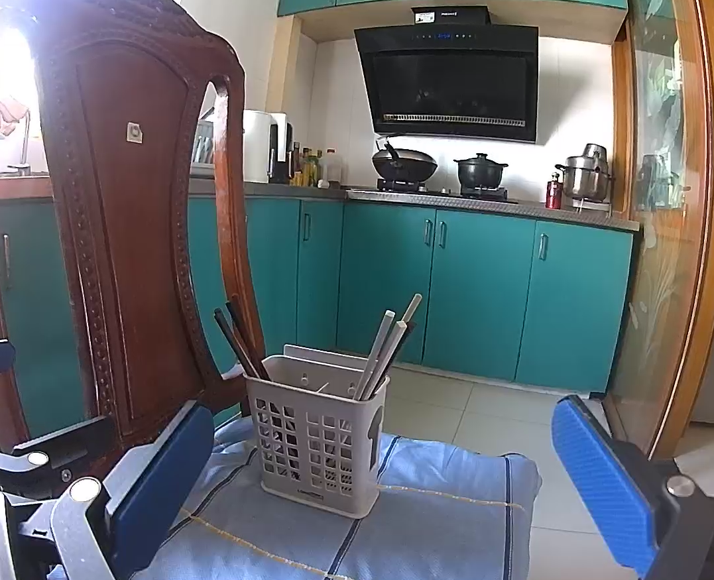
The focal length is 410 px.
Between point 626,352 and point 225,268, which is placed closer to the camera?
point 225,268

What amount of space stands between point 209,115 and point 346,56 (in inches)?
63.09

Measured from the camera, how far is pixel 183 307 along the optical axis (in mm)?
472

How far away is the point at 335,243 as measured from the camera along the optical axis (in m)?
1.856

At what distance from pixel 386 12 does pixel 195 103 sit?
6.176ft

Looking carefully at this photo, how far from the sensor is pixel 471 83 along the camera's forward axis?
5.998 ft

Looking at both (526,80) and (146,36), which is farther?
(526,80)

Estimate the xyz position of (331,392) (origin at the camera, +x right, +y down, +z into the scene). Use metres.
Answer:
(-0.031, 0.119, 0.465)

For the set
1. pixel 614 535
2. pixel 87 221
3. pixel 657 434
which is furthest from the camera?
pixel 657 434

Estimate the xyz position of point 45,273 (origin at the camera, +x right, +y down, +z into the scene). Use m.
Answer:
(-0.628, -0.031, 0.643)

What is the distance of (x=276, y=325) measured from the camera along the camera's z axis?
148.6 cm

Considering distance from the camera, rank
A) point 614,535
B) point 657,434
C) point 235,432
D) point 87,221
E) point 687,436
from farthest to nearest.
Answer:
point 687,436, point 657,434, point 235,432, point 87,221, point 614,535

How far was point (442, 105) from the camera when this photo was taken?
1.982 meters

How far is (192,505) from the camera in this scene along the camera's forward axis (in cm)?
39.8

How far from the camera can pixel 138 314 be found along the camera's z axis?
0.407m

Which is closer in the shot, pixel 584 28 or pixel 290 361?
pixel 290 361

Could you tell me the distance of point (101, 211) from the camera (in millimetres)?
360

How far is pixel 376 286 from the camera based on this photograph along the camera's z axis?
1.876 m

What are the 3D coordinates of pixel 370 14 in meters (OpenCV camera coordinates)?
(0.051, -1.518, 1.887)

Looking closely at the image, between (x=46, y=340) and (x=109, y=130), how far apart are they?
1.792 ft

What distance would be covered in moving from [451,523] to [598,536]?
2.555 ft

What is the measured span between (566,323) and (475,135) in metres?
1.103

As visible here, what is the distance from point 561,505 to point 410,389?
2.797ft
